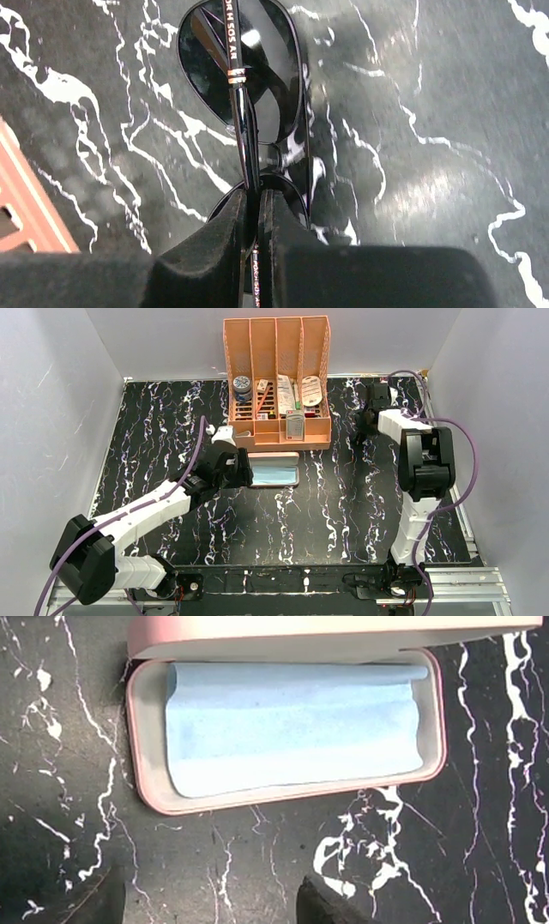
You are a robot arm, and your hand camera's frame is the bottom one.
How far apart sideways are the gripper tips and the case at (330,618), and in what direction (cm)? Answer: I'd say 4.0 cm right.
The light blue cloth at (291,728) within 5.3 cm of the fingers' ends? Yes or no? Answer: No.
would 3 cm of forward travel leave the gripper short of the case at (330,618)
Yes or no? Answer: Yes.
